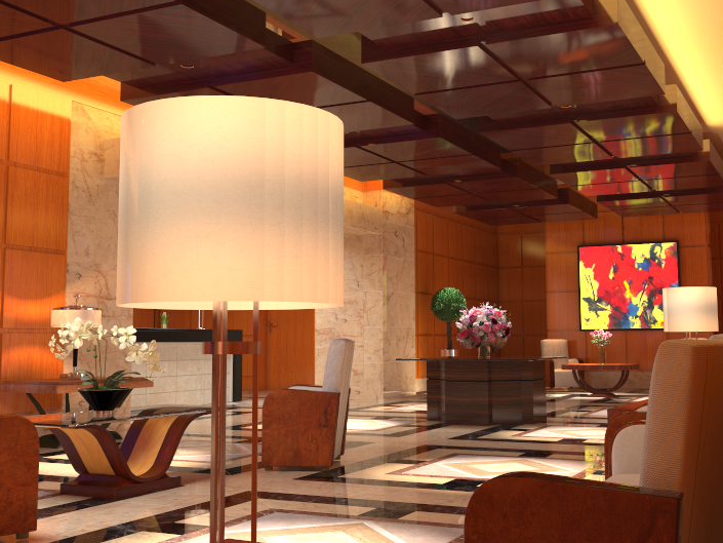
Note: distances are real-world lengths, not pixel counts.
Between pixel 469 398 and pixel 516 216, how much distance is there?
7.43 meters

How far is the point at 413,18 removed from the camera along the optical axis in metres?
6.58

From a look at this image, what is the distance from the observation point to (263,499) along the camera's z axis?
5537mm

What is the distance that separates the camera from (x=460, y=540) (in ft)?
14.2

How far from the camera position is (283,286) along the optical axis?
4.06ft

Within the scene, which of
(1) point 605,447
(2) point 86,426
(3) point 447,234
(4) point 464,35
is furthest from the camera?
(3) point 447,234

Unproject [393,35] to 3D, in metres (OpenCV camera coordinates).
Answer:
(0.26, -1.89, 7.23)

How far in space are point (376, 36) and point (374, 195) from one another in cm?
815

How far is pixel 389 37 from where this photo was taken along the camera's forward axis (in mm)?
7272

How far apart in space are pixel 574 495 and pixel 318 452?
452 centimetres

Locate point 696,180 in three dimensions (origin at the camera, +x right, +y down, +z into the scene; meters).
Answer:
(4.95, -1.35, 13.21)

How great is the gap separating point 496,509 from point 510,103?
701cm

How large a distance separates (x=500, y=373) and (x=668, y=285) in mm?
8468

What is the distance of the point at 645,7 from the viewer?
8749mm

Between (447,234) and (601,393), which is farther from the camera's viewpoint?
(447,234)

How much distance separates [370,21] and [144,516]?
3.76 metres

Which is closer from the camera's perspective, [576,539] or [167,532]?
[576,539]

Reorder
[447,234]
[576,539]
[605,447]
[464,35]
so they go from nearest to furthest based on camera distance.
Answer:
[576,539]
[605,447]
[464,35]
[447,234]

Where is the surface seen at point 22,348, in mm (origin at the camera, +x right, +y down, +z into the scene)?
(-3259, 736, 8884)

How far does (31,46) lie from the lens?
7.25 m

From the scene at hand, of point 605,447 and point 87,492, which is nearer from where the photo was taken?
point 605,447

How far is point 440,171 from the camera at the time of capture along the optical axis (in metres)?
12.6

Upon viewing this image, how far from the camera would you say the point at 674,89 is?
9.25m
